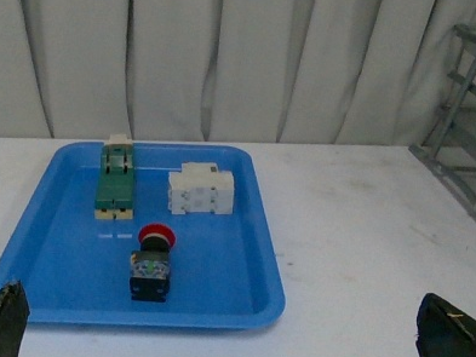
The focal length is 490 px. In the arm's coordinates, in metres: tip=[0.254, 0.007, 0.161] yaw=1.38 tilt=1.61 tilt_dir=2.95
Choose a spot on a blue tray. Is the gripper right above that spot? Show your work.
Blue tray: at (61, 289)
Spot straight below the gripper: below the picture
Error right in the picture ≈ -0.110 m
Error up in the picture ≈ 0.294 m
Picture right, in the arm's axes = (cos(yaw), sin(yaw)) = (cos(1.38), sin(1.38)) = (0.190, 0.982)
Picture up, in the arm's axes = (-sin(yaw), cos(yaw)) = (-0.982, 0.190)
Move = error right · picture right + error up · picture up = -0.110 · (0.190, 0.982) + 0.294 · (-0.982, 0.190) = (-0.310, -0.052) m
Target = tip + move = (0.254, 0.007) + (-0.310, -0.052) = (-0.056, -0.045) m
Distance to move = √((-0.310)² + (-0.052)²) = 0.314 m
Lined up (within 0.02 m)? 0.314 ≥ 0.02, so no
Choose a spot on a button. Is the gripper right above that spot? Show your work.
Button: at (150, 265)
Spot straight below the gripper: below the picture
Error right in the picture ≈ -0.021 m
Error up in the picture ≈ 0.293 m
Picture right, in the arm's axes = (cos(yaw), sin(yaw)) = (cos(1.38), sin(1.38)) = (0.190, 0.982)
Picture up, in the arm's axes = (-sin(yaw), cos(yaw)) = (-0.982, 0.190)
Move = error right · picture right + error up · picture up = -0.021 · (0.190, 0.982) + 0.293 · (-0.982, 0.190) = (-0.292, 0.035) m
Target = tip + move = (0.254, 0.007) + (-0.292, 0.035) = (-0.038, 0.042) m
Distance to move = √((-0.292)² + 0.035²) = 0.294 m
Lined up (within 0.02 m)? 0.294 ≥ 0.02, so no
